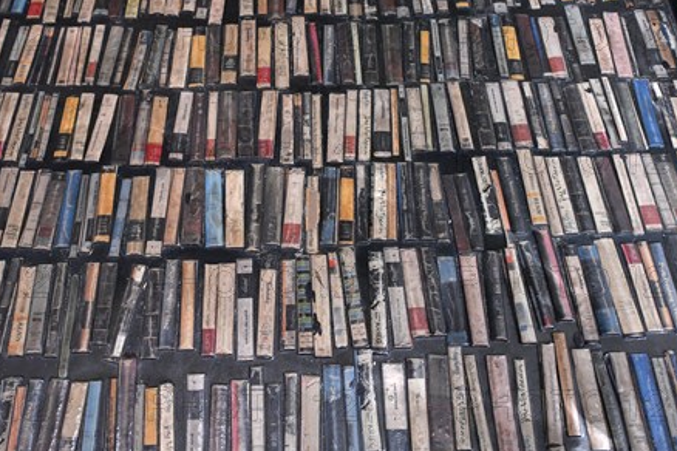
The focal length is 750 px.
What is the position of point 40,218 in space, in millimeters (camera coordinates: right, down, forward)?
(-783, -18, 1934)

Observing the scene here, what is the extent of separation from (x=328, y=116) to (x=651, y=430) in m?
1.12

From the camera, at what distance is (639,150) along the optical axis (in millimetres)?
2084

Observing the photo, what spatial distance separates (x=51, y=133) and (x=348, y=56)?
885mm

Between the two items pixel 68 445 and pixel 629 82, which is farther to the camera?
pixel 629 82

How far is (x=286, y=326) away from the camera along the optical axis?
1.82 meters

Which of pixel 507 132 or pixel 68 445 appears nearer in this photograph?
pixel 68 445

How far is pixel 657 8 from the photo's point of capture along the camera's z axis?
233 centimetres

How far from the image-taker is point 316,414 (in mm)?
1719

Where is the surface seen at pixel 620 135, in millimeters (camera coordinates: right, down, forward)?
(776, -250, 2102)

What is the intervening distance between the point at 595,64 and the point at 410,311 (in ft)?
3.18

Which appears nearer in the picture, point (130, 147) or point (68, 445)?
point (68, 445)

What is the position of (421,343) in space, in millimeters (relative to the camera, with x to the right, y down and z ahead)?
(197, 282, 1815)

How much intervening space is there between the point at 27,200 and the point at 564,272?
1408 millimetres

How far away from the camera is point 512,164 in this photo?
6.73 ft

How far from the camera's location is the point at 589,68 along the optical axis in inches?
87.2

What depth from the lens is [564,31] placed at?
7.45ft

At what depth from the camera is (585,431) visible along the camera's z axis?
1717 millimetres

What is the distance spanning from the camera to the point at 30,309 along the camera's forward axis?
181 centimetres

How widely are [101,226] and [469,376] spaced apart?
100 centimetres

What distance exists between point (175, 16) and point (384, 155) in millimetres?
818
